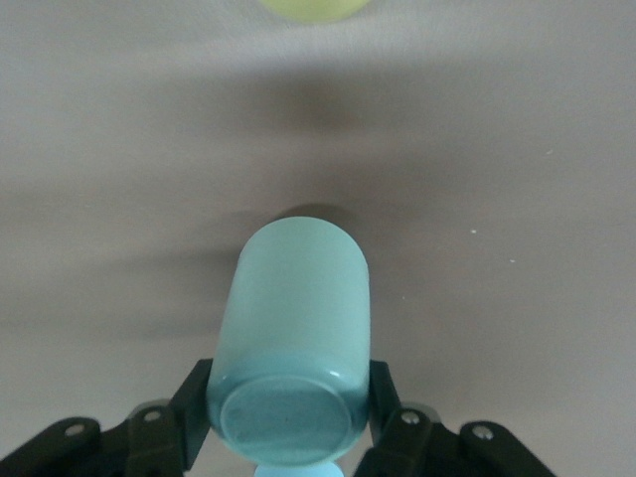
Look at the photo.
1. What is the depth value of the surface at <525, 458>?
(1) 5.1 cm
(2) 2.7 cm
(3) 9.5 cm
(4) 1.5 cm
3
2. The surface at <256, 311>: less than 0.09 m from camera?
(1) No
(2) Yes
1
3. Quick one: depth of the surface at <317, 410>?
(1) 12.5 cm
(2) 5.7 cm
1
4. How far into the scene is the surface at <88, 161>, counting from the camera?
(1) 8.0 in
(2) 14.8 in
1
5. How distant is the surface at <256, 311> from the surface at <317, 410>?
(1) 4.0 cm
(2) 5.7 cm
1
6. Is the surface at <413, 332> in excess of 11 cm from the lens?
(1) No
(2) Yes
2
